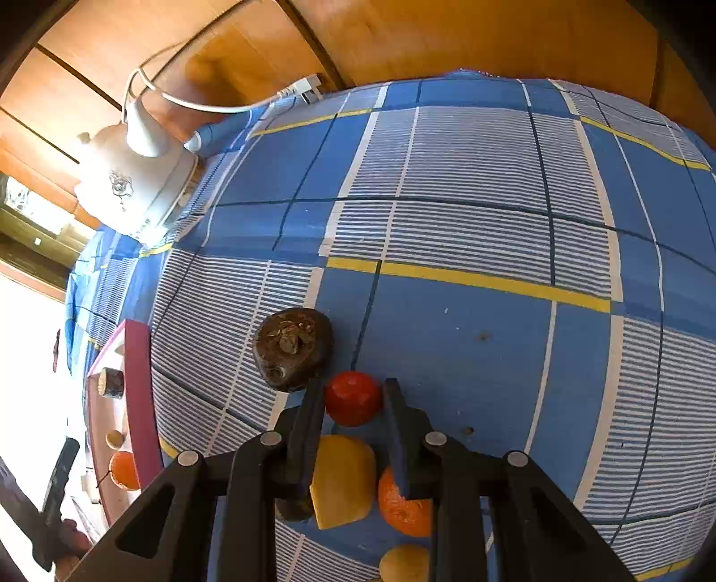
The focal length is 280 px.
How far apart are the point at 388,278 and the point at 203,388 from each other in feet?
0.477

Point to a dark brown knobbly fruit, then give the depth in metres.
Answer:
[293,347], 0.132 metres

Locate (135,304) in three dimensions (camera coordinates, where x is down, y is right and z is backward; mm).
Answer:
(-11, -275, -269)

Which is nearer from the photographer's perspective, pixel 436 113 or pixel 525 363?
pixel 525 363

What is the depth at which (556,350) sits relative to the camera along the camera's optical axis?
102mm

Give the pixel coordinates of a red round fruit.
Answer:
(352, 397)

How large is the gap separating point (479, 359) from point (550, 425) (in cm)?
4.9

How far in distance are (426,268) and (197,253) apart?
19.9 cm

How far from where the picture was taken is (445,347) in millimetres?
125

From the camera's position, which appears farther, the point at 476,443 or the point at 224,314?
the point at 224,314

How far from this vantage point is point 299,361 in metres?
0.131

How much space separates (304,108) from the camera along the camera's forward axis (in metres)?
0.244

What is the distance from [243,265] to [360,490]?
6.55 inches

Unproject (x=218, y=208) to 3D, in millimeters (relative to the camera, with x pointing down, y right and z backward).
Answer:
(-99, -128, -226)

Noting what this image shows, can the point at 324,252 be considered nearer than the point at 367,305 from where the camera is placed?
No

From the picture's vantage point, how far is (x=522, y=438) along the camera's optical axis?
0.322 ft

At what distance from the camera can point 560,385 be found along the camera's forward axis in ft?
0.319

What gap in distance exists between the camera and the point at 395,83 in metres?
0.199

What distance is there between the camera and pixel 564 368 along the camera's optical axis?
0.322ft

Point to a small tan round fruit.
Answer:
(402, 562)
